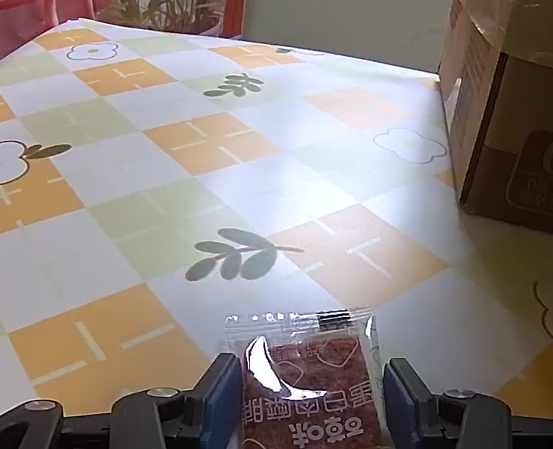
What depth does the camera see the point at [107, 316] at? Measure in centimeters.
16.3 centimeters.
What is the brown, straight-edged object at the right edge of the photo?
It's a cardboard box.
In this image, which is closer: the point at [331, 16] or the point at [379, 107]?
The point at [379, 107].
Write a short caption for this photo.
A gripper holds a small clear packet above a table with a patterned, checked covering.
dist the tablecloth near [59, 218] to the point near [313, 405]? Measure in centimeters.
12.5 centimeters.
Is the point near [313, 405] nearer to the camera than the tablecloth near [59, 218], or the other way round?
The point near [313, 405].
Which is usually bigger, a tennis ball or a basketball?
A basketball is bigger than a tennis ball.
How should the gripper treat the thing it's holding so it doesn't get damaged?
It should squeeze only gently, since too much force could crush what's inside or burst the thin plastic.
